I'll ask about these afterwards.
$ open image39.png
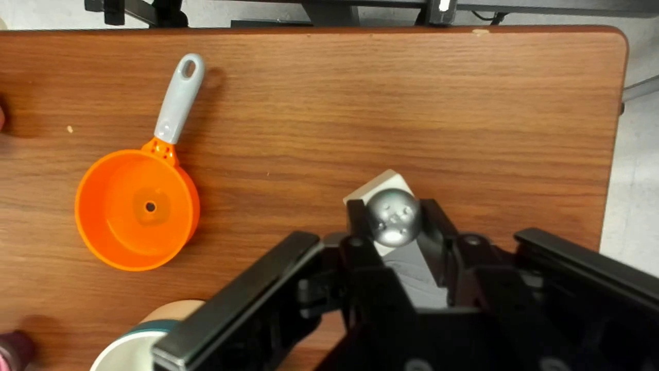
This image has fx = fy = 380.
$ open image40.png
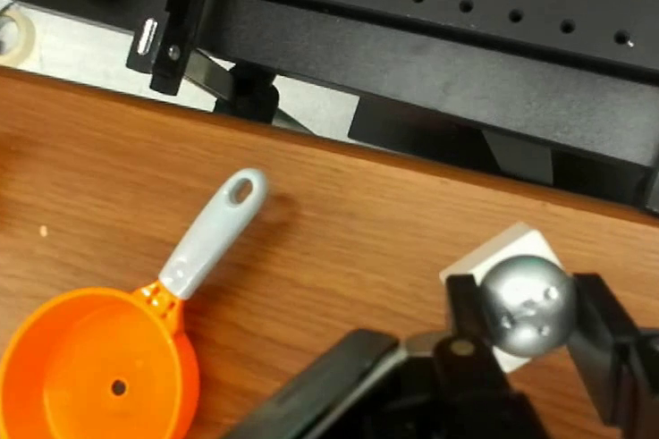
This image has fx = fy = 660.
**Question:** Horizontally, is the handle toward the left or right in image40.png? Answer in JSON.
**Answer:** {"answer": "left"}

